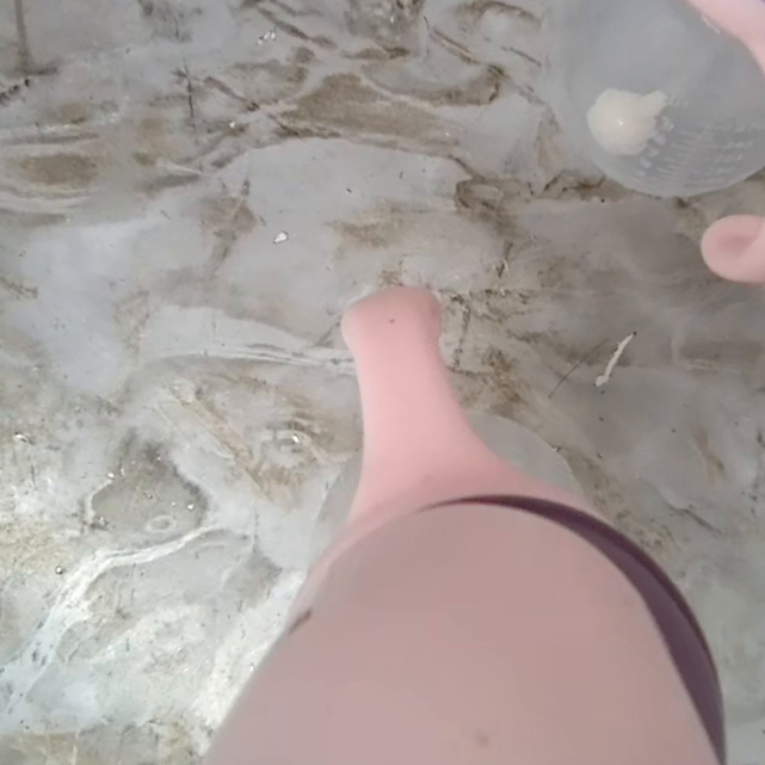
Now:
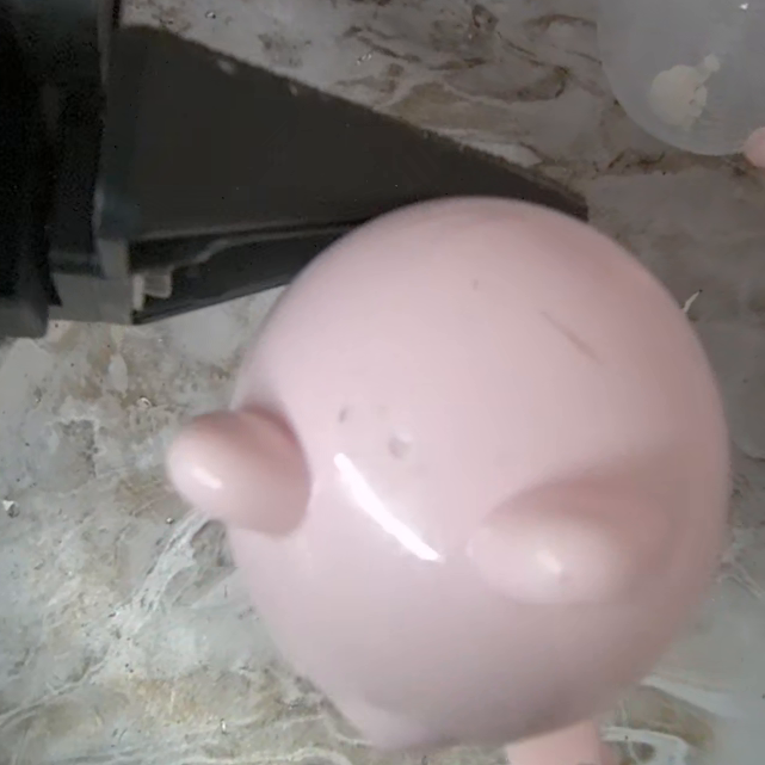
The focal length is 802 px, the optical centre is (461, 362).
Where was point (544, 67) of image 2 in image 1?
[477, 65]
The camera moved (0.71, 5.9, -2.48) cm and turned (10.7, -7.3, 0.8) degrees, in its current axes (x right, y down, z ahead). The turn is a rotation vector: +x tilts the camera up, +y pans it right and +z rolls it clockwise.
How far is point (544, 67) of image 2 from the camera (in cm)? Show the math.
Same point in image 1: (477, 65)
Lens distortion: small, but non-square pixels can throw off triangulation
Depth ≈ 28.7 cm
